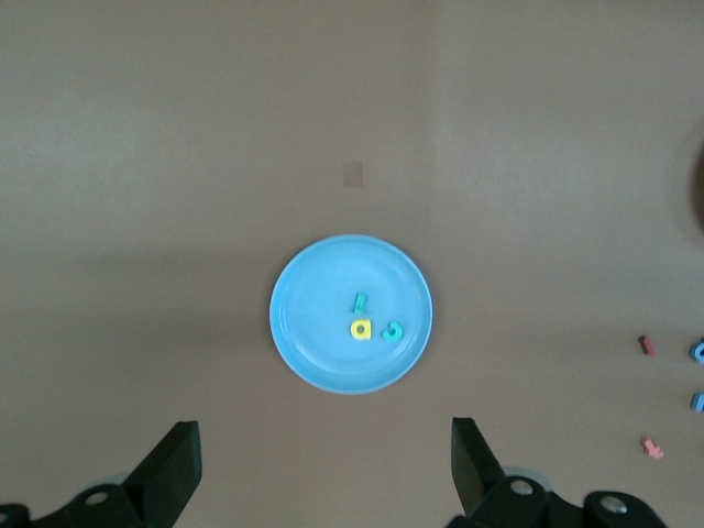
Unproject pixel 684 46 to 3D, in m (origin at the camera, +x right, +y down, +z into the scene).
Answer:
(0.400, -0.270, 0.516)

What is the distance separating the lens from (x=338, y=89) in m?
0.508

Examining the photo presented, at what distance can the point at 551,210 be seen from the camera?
0.539m

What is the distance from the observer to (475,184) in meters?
0.530

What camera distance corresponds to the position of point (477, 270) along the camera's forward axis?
54.6cm

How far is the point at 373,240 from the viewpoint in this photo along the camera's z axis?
51.4 cm

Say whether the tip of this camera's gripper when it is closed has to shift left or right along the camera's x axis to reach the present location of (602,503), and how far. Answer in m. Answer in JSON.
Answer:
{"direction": "right", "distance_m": 0.067}

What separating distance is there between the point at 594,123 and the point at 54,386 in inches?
30.05

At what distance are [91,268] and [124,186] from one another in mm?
112

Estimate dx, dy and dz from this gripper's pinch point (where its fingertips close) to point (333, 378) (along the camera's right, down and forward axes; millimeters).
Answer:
(-17, 78, 378)

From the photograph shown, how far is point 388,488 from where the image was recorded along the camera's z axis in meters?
0.584

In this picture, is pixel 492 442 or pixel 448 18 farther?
pixel 492 442

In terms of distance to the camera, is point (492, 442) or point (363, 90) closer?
point (363, 90)

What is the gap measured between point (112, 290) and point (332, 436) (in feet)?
1.114

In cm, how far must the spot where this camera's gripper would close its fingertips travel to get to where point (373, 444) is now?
44.7

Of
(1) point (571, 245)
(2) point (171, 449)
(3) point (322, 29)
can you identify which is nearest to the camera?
(2) point (171, 449)

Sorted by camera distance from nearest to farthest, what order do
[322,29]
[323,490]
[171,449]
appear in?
[171,449] → [322,29] → [323,490]

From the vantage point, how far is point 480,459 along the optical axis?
0.120 metres

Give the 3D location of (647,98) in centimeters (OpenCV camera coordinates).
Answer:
(36.2, -21.1, 52.3)

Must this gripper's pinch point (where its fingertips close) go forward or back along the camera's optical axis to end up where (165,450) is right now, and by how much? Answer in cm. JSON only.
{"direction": "back", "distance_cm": 3.8}

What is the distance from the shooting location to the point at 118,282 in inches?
20.89

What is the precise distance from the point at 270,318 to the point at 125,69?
338mm

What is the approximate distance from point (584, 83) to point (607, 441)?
0.478 meters

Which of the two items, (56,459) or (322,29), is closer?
(322,29)

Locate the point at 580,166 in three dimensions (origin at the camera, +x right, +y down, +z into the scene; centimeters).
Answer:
(28.3, -12.8, 53.2)

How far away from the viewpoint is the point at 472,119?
0.519 meters

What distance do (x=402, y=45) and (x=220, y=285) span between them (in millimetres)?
366
